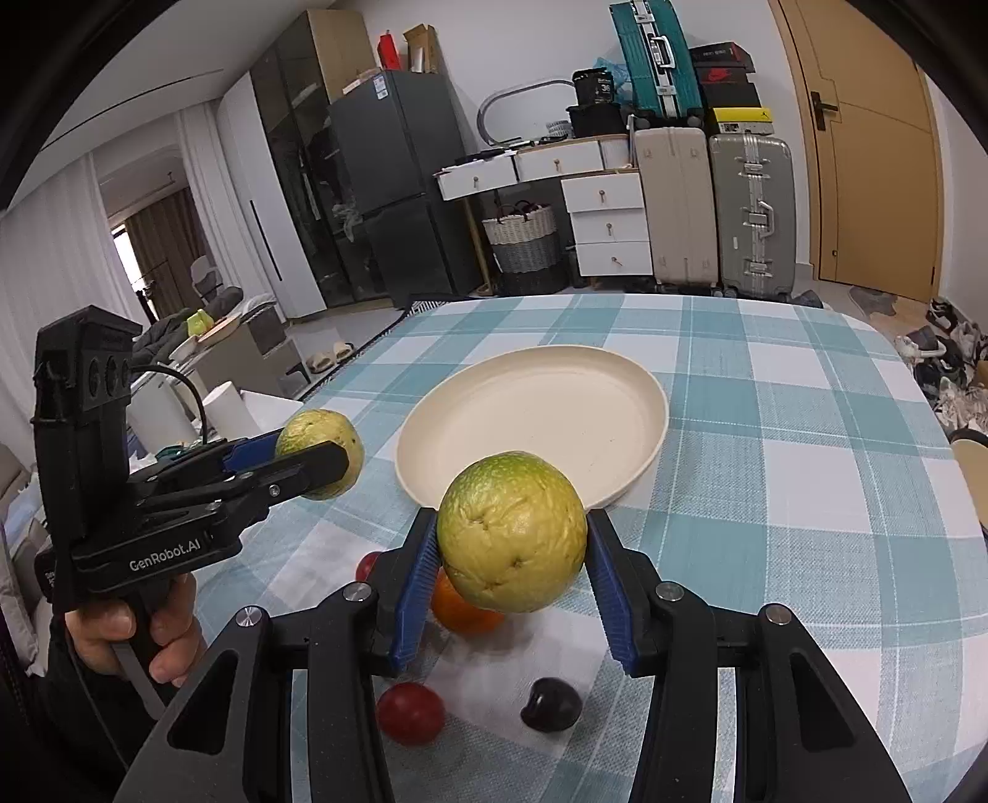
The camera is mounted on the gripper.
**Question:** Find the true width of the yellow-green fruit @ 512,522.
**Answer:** Approximately 0.042 m.

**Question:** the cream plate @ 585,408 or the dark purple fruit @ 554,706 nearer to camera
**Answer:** The dark purple fruit.

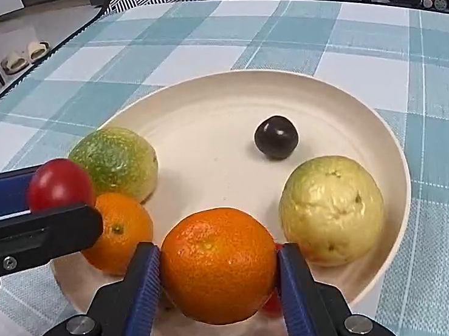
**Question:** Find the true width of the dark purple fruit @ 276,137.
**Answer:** Approximately 0.025 m.

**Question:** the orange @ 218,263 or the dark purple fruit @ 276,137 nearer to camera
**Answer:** The orange.

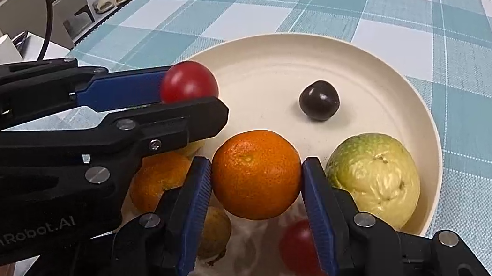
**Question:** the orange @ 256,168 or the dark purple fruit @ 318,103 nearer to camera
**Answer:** The orange.

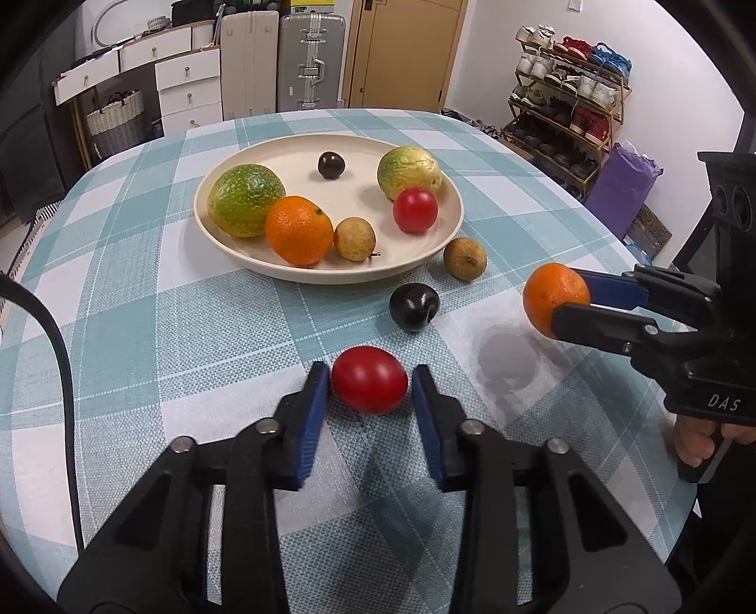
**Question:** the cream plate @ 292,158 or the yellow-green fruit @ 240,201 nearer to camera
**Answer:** The yellow-green fruit.

